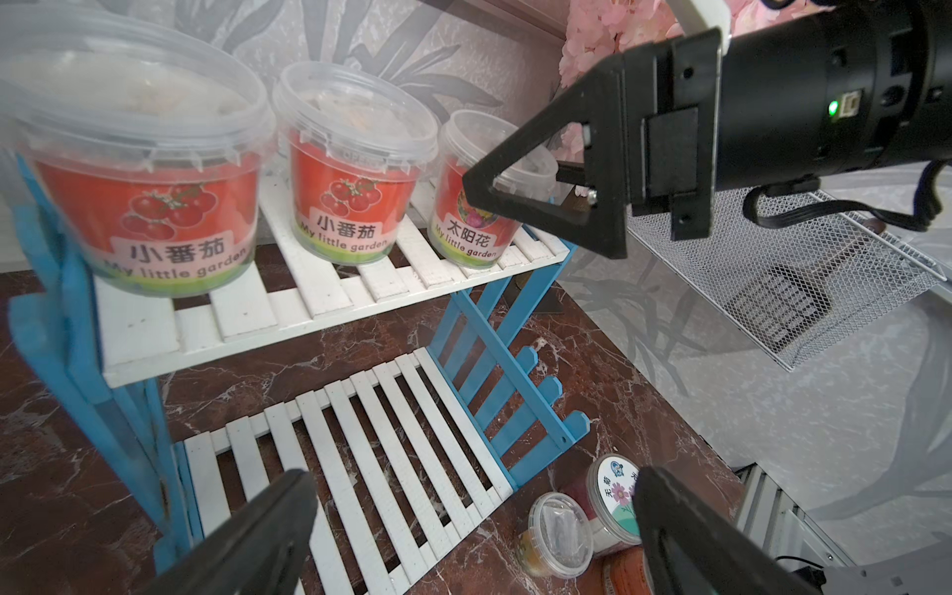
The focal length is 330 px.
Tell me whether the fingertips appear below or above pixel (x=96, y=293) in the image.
below

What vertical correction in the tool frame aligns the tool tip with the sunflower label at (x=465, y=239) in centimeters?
up: 2.6 centimetres

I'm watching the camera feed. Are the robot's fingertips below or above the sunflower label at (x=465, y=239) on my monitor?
below

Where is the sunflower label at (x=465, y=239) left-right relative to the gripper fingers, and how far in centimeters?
left: 0.5 centimetres

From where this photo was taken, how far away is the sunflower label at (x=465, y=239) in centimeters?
20.0 centimetres

